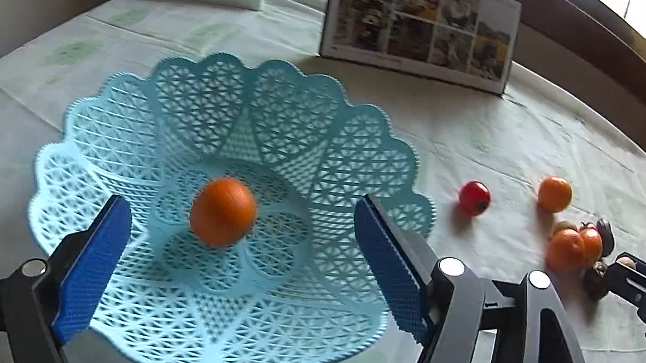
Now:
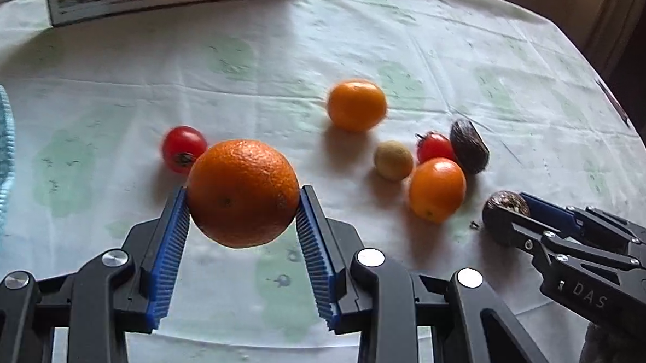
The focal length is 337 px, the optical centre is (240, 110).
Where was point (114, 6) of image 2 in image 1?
[378, 59]
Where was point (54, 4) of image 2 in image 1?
[330, 37]
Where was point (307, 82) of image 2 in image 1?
[523, 171]
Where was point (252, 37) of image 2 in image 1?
[484, 125]
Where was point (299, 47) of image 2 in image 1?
[514, 143]
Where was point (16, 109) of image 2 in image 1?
hidden
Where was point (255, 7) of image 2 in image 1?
[478, 99]
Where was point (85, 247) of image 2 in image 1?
hidden
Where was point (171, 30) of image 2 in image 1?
[429, 99]
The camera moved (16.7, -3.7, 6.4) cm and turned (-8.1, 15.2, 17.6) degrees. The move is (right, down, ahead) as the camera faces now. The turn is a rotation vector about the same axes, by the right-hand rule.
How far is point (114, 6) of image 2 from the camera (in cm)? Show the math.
Same point in image 1: (378, 59)
Lens distortion: too large to triangulate
Depth ≈ 33.3 cm
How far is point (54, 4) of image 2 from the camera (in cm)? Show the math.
Same point in image 1: (330, 37)
Lens distortion: too large to triangulate
Depth ≈ 31.1 cm
